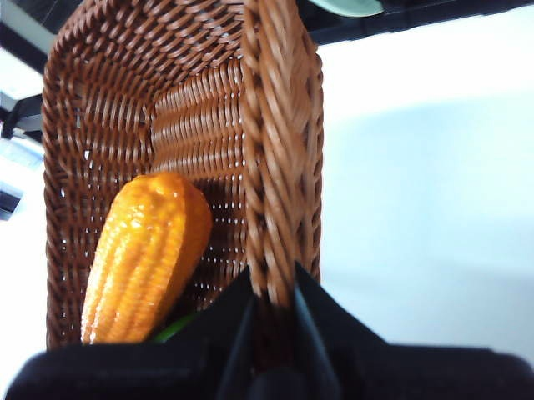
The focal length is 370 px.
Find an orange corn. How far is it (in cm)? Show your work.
Pixel: (153, 242)
Opposite edges: (97, 246), (188, 278)
Apparent size = sqrt((188 - 97)^2 + (278 - 246)^2) = 96 px
Real size: about 4.7 cm
Depth = focal length * real size / apparent size = 370 * 4.7 / 96 = 18.1 cm
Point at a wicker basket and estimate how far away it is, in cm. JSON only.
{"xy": [201, 89], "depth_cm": 23.1}
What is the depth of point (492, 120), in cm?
31.7
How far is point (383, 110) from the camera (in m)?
0.387
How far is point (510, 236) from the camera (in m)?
0.271
